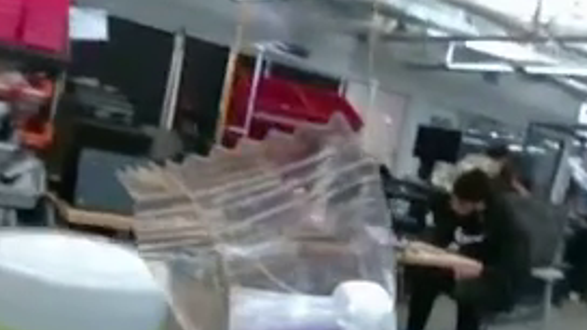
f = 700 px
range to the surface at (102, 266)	35.3 cm
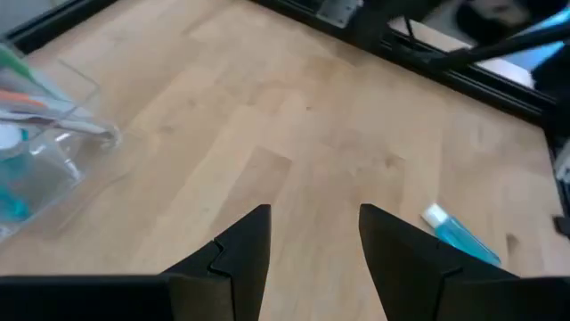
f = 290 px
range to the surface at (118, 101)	33.7 cm
